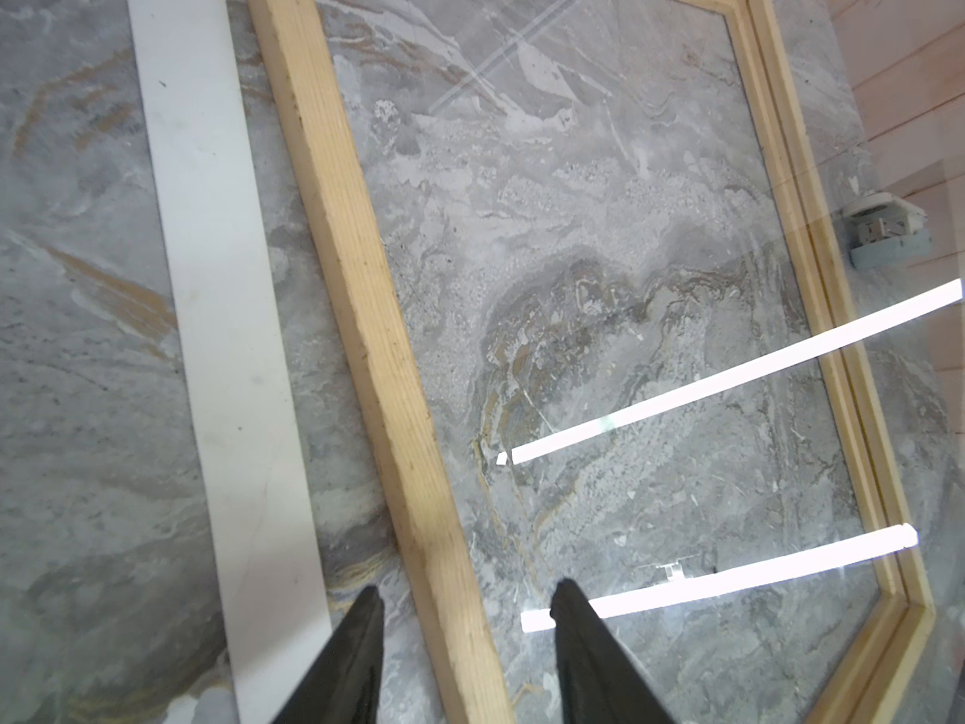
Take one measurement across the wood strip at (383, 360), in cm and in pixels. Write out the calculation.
Physical span ≈ 1.9 cm
Edge pixels: (351, 370), (412, 353)
Span in the image = √((412 − 351)² + (370 − 353)²) = 63 px
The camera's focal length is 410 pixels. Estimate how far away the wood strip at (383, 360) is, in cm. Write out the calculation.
Depth = focal length × physical span ÷ span in the image = 410 × 1.9 ÷ 63 = 12.4 cm
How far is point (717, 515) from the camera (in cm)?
20.9
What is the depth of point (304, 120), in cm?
12.1
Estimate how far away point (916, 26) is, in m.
0.397
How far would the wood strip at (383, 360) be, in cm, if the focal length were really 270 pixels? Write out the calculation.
Depth = focal length × physical span ÷ span in the image = 270 × 1.9 ÷ 63 = 8.1 cm
